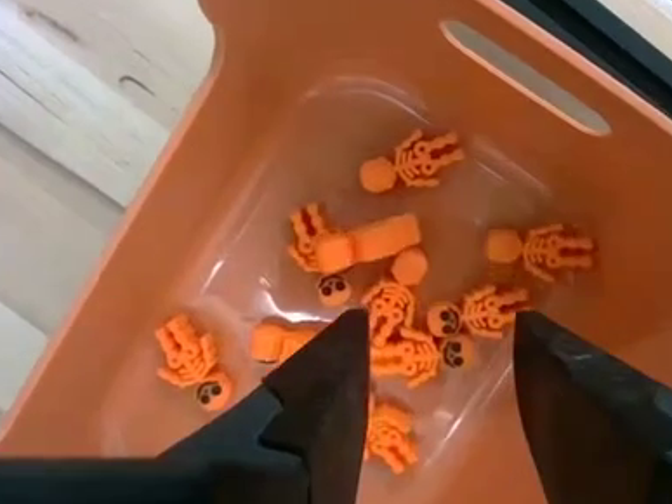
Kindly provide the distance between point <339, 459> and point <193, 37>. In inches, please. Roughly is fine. 7 inches
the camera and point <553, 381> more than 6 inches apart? Nope
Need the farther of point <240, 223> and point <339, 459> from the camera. Point <240, 223>
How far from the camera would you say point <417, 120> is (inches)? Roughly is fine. 7 inches
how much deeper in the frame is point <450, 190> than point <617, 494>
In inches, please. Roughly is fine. 5 inches
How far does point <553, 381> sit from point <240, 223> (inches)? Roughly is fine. 5 inches
